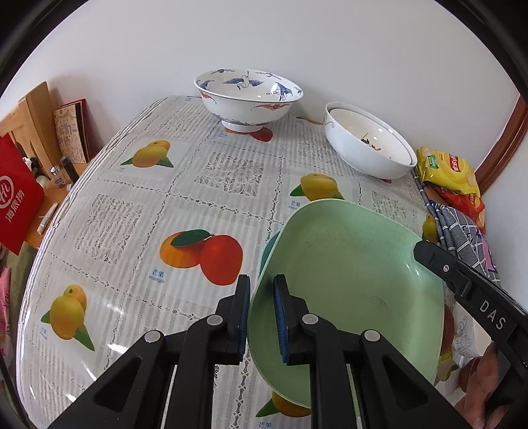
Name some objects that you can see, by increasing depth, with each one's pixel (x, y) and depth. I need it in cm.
1. white bowl: [245, 100], 22.4 cm
2. white bowl: [329, 125], 27.8 cm

